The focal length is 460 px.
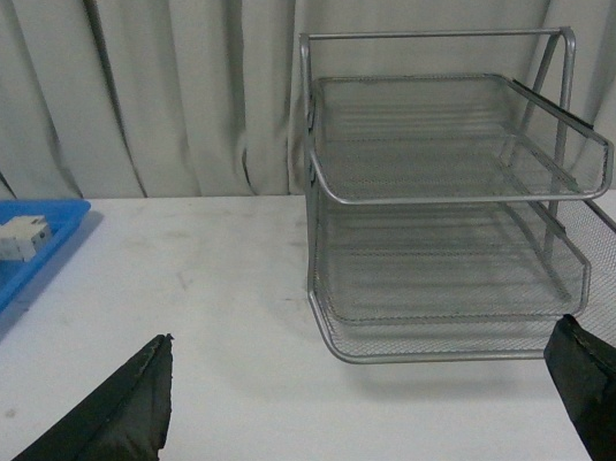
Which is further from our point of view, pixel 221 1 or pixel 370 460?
pixel 221 1

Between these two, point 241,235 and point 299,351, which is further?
point 241,235

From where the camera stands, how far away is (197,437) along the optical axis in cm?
37.5

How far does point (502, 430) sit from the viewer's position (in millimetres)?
370

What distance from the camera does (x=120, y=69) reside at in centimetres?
63.0

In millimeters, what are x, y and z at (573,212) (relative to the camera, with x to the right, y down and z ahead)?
(260, -18, 446)

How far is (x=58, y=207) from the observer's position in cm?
69.9

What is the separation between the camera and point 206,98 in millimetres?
643

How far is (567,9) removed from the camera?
1.941 feet

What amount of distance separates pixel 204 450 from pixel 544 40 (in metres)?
0.633

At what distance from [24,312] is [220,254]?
0.776 feet

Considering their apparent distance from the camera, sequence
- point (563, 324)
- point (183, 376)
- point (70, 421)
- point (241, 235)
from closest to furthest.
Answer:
1. point (70, 421)
2. point (563, 324)
3. point (183, 376)
4. point (241, 235)

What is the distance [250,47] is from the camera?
603mm

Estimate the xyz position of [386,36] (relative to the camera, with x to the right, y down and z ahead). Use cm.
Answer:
(9.0, -22.4, 52.7)

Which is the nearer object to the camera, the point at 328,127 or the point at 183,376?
the point at 183,376

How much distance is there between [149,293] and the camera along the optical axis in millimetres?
545

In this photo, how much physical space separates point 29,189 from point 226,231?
1.201ft

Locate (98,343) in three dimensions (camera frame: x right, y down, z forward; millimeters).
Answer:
(-219, 118, 474)

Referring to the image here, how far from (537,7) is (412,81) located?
0.589 feet

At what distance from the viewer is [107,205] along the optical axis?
2.455 feet

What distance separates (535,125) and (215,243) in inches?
17.36

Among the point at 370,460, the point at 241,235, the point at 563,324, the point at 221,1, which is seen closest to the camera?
the point at 563,324

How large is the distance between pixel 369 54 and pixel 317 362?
43.6 cm
